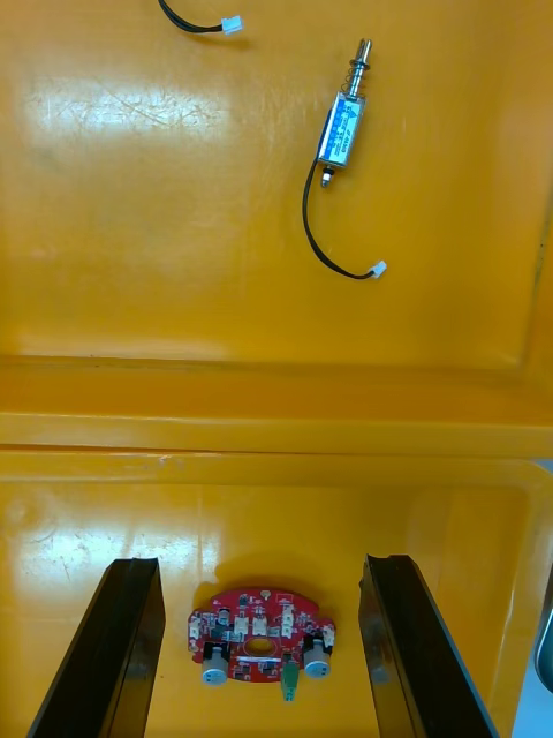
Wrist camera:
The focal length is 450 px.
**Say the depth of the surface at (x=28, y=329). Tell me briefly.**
It's roughly 9.4 inches from the lens.

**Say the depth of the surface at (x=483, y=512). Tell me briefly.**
It's roughly 9.2 inches from the lens.

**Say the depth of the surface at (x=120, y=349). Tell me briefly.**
It's roughly 9.5 inches from the lens.

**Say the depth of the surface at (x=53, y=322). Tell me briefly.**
It's roughly 9.3 inches from the lens.

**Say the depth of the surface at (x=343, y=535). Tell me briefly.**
It's roughly 10.7 inches from the lens.

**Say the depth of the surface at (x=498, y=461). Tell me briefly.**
It's roughly 7.4 inches from the lens.

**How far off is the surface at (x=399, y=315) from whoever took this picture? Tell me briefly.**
Somewhere near 9.3 inches.

